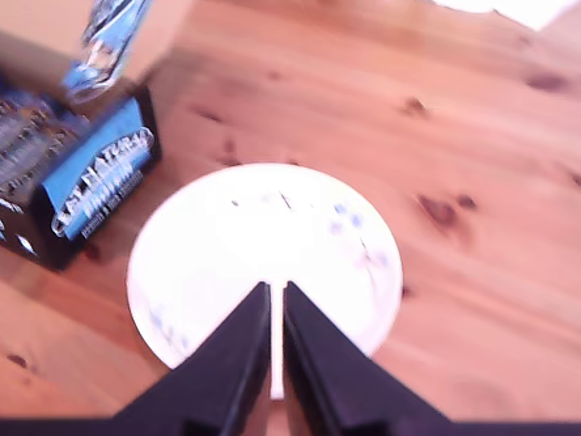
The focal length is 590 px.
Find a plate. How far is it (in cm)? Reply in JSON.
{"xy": [250, 224], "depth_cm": 47.8}
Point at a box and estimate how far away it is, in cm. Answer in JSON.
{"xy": [20, 22], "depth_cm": 52.9}
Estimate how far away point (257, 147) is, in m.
0.553
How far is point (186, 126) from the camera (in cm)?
57.5
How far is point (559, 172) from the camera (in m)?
0.523
